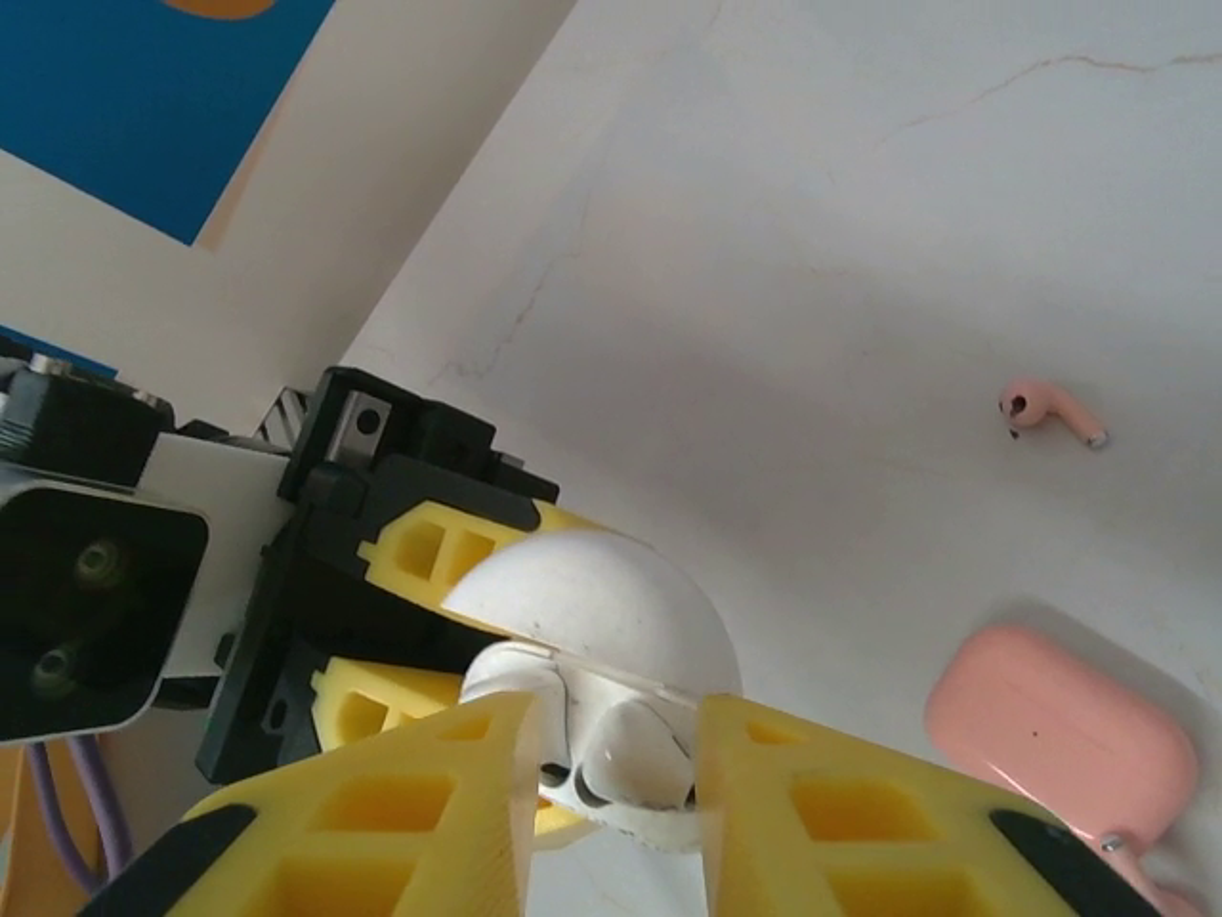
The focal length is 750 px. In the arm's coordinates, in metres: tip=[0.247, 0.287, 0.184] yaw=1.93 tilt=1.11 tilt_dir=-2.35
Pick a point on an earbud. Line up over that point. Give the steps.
Earbud: pixel (1028, 400)
Where the gripper would land: (636, 730)
Gap right in the picture: about 0.035 m
Gap up in the picture: about 0.108 m
Picture right, in the arm's axes = (cos(yaw), sin(yaw)) = (cos(1.93), sin(1.93)) = (-0.352, 0.936)
Picture up, in the arm's axes = (-sin(yaw), cos(yaw)) = (-0.936, -0.352)
Move = gap right * picture right + gap up * picture up = 0.035 * (-0.352, 0.936) + 0.108 * (-0.936, -0.352) = (-0.113, -0.005) m
New position = tip + move = (0.247, 0.287) + (-0.113, -0.005) = (0.134, 0.282) m
Length of the move = sqrt((-0.113)^2 + (-0.005)^2) = 0.113 m
Lined up before the move (within 0.02 m)? 0.113 >= 0.02, so no
